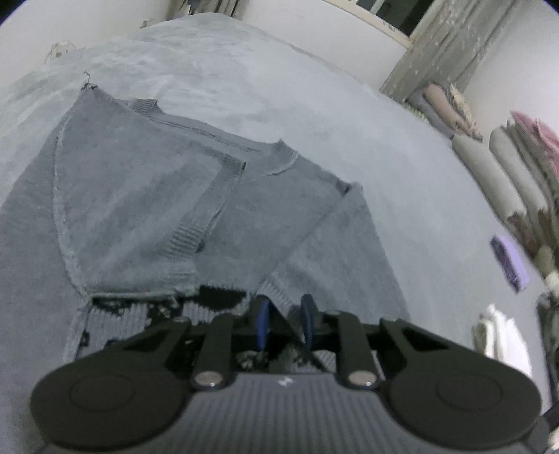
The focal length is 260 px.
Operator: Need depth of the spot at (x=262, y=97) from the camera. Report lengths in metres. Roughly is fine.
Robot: It's 0.38 m away.
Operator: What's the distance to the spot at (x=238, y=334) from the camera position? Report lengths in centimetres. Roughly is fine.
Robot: Maybe 8 cm.
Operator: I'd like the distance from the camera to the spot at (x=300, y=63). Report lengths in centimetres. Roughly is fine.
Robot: About 70 cm.
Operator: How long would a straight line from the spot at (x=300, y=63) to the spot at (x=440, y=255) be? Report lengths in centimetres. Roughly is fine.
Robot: That's roughly 72 cm.
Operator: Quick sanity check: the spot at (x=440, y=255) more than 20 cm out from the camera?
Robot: yes
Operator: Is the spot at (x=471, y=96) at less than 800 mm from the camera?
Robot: no
